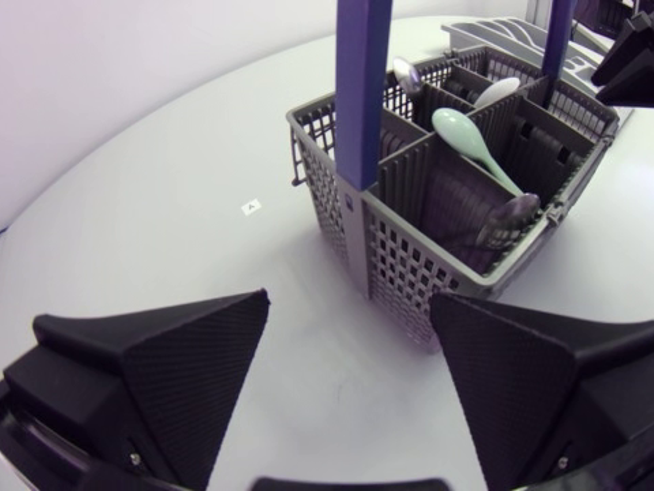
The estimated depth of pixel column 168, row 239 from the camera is 11.4 inches.
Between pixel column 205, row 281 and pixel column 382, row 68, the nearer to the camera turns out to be pixel column 382, row 68.
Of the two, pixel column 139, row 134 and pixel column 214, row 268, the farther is pixel column 139, row 134.
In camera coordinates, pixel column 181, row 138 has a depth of 15.6 inches.
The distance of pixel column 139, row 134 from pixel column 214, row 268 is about 13.7 inches.
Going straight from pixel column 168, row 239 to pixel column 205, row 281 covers 3.0 inches.
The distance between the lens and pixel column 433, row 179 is 7.0 inches.
